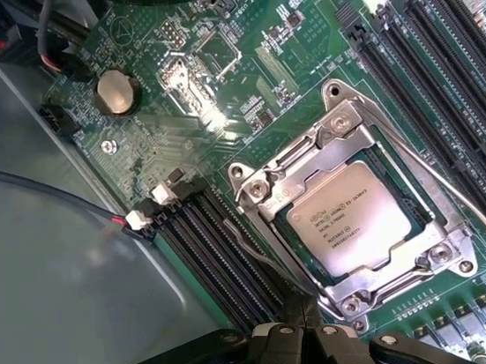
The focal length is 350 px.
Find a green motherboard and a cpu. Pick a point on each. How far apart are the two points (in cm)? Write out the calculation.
Green motherboard: at (203, 133), depth ≈ 16.5 cm
Cpu: at (347, 226), depth ≈ 15.2 cm
Difference across the image ≈ 7.9 cm
Depth difference = 16.5 - 15.2 = 1.3 cm
Straight-line distance = √(difference across the image² + depth difference²) = √(7.9² + 1.3²) = 8.0 cm
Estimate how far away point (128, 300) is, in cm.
15.6
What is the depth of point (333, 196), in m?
0.150
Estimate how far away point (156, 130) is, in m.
0.171
